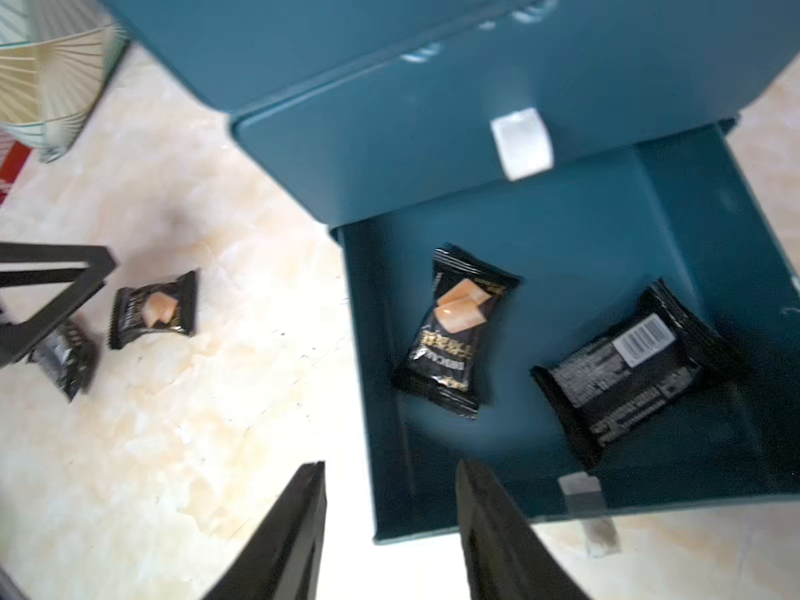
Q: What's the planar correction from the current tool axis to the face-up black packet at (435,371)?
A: Go 2.8 cm to the right and 3.8 cm down.
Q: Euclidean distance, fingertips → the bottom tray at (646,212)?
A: Around 21.1 cm to the bottom tray at (646,212).
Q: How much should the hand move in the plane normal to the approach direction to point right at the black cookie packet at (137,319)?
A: The in-plane displacement from the gripper axis to the black cookie packet at (137,319) amounts to 21.3 cm to the left and 5.5 cm down.
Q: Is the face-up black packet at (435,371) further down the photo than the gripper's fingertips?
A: No.
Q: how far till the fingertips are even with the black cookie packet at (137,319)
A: 18.3 cm in the pointing direction.
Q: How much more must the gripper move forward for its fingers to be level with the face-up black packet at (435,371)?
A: Looks like 9.8 cm.
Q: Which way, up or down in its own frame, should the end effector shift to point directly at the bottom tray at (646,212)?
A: In the gripper's frame, pointing straight at the bottom tray at (646,212) requires the gripper to move up.
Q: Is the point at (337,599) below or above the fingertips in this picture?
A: In the picture, the point at (337,599) is below the fingertips.
